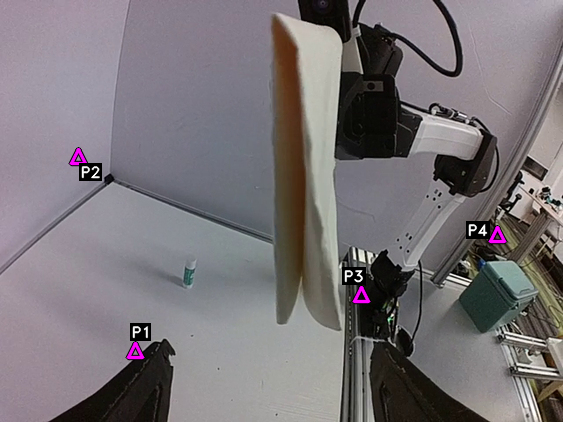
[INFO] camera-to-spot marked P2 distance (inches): 25.1
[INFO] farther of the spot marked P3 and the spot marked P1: spot marked P3
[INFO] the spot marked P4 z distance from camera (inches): 144.2
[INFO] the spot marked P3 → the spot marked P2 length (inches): 30.7
